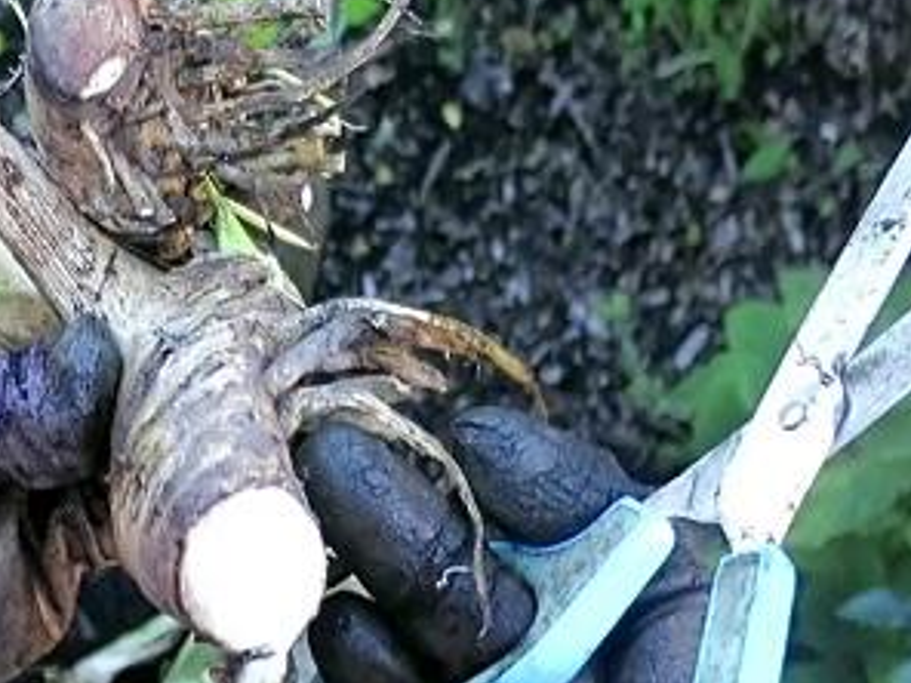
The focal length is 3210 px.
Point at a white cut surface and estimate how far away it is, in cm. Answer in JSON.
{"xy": [253, 570], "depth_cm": 63.2}
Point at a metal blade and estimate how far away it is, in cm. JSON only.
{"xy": [854, 296], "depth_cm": 63.7}
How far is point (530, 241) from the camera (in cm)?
102.6
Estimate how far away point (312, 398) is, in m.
0.67
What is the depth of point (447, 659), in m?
0.66
